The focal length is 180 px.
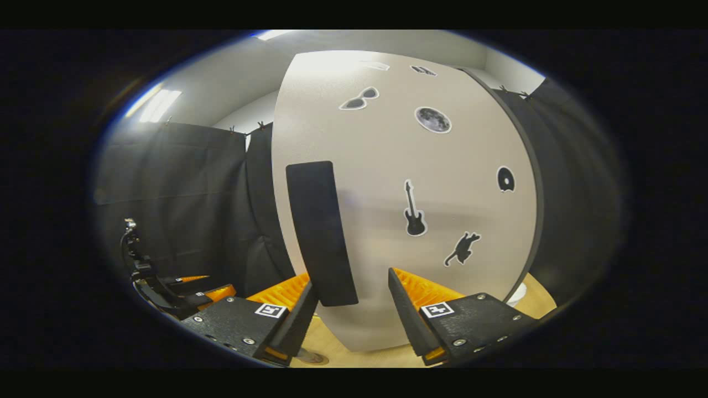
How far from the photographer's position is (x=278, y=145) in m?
0.140

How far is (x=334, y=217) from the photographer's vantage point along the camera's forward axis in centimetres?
11.5

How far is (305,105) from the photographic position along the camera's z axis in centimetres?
13.5

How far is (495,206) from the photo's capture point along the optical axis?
13.9 centimetres

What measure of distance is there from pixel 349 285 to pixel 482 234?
0.457 ft

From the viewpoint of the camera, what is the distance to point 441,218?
0.142 m

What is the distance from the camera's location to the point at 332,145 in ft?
0.455

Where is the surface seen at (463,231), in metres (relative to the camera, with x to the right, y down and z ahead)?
(0.103, 0.031, 0.143)

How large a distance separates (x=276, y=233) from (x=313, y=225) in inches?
18.32

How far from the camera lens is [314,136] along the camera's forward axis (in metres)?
0.138

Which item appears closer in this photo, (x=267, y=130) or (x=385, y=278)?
(x=385, y=278)

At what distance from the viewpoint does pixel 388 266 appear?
14.8 centimetres

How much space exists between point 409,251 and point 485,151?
5.34 inches

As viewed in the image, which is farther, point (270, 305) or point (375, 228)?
point (375, 228)

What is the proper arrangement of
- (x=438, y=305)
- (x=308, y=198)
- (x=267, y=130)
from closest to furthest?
(x=438, y=305) < (x=308, y=198) < (x=267, y=130)

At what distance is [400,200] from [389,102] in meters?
0.101

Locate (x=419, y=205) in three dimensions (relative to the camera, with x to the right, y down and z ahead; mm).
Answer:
(54, 2, 142)

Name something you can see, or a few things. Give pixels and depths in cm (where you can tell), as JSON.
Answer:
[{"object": "small round disc", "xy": [312, 358]}, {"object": "black handle strip", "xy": [321, 232], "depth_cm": 11.5}]
